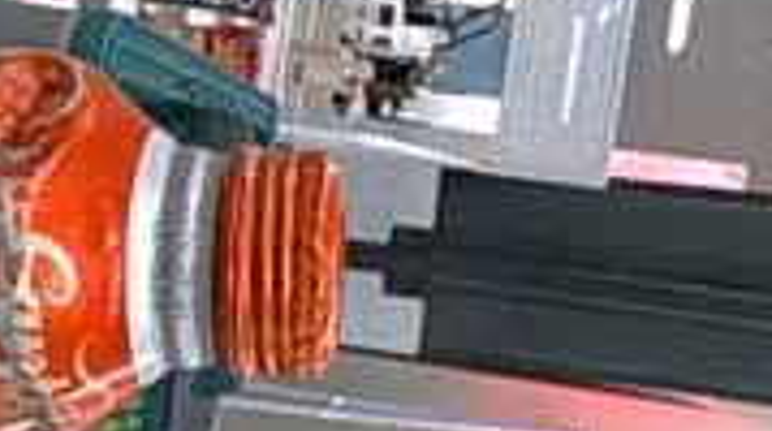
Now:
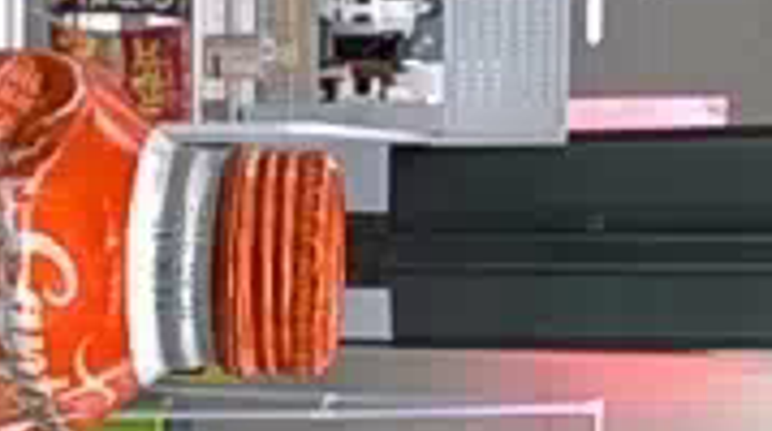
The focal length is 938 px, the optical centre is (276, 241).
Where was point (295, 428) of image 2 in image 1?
[296, 425]
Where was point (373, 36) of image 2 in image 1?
[389, 60]
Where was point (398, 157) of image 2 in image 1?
[448, 180]
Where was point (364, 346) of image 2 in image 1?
[375, 356]
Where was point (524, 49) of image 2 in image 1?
[578, 95]
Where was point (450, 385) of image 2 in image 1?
[452, 403]
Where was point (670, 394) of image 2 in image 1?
out of view
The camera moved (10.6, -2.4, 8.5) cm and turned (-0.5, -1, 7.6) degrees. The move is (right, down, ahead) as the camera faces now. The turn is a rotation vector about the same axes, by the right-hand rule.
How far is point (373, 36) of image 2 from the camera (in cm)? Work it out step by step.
Match in image 1: (389, 60)
Lens distortion: small
With the camera's turn undone = (389, 60) rotated by (0.5, 1, -7.6) degrees = (380, 37)
Shift in x = 380 - 373 = 7 px, too small to triangulate
Estimated depth: about 847.8 cm
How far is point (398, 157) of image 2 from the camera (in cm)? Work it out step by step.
Match in image 1: (448, 180)
Lens distortion: small
With the camera's turn undone = (448, 180) rotated by (0.5, 1, -7.6) degrees = (455, 148)
Shift in x = 455 - 398 = 57 px
Pixels from centre = 455 - 276 = 179 px
Depth = (focal length * move right - pixels from centre * move ahead) / shift = (938 * 10.6 - 179 * 8.5) / 57 = (9942.8 - 1521.5) / 57 = 8421.3 / 57 = 147.7 cm
